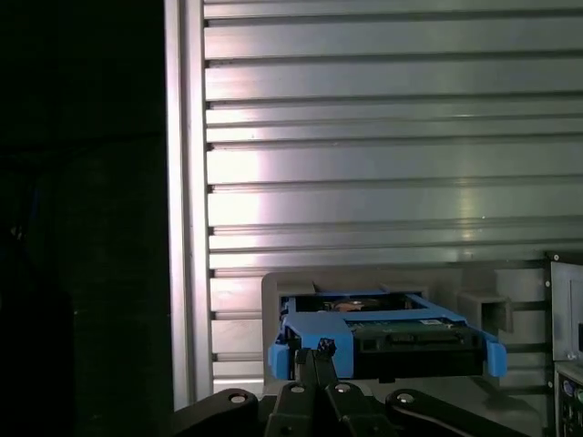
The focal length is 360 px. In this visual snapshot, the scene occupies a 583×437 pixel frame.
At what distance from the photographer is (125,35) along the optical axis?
1141mm

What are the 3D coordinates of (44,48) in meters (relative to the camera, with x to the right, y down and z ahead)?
(-0.799, -0.561, 1.149)

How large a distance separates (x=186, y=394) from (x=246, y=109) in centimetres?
27.3

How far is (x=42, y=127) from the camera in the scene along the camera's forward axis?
1.143 meters

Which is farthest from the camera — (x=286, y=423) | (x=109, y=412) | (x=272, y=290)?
(x=109, y=412)

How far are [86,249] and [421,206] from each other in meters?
1.119

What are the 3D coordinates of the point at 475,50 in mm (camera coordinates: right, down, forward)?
(175, -163, 338)

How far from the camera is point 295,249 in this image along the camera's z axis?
1.109 ft

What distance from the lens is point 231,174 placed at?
1.115 ft

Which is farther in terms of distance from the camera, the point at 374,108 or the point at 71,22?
the point at 71,22

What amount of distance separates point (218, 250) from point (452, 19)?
31.2 cm

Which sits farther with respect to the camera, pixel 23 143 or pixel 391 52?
pixel 23 143

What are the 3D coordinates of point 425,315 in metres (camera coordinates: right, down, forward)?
(0.083, 0.057, 0.221)

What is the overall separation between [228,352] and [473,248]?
25.1 cm

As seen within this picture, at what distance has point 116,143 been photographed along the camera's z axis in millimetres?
1137

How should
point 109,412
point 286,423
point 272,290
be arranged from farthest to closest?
point 109,412 → point 272,290 → point 286,423

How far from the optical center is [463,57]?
338 mm

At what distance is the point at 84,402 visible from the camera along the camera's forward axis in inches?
44.14

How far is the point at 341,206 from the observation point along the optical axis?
33.8 centimetres

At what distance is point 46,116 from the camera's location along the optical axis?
1143mm

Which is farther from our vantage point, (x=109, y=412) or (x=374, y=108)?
(x=109, y=412)

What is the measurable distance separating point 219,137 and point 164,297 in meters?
0.910

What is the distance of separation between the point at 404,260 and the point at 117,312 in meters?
1.060
